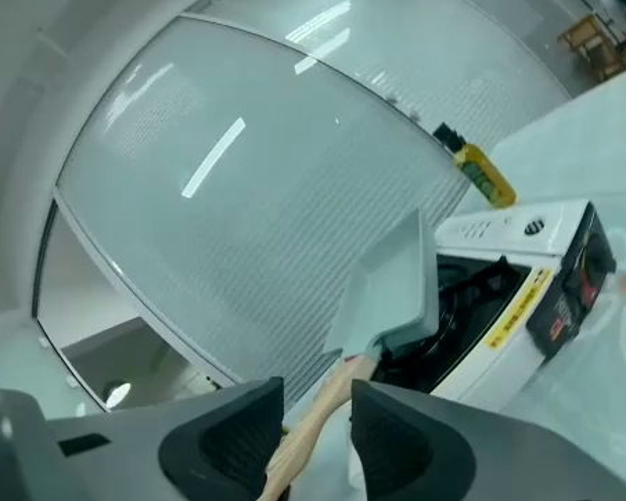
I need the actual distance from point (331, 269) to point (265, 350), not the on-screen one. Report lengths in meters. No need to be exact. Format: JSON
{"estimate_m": 0.35}

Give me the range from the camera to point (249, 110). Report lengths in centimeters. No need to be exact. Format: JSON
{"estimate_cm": 63}

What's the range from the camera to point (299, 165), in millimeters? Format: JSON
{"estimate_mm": 623}

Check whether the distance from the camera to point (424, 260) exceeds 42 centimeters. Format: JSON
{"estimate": false}

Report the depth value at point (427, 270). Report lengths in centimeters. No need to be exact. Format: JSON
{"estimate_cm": 19}

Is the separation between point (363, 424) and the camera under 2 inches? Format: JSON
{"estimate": false}

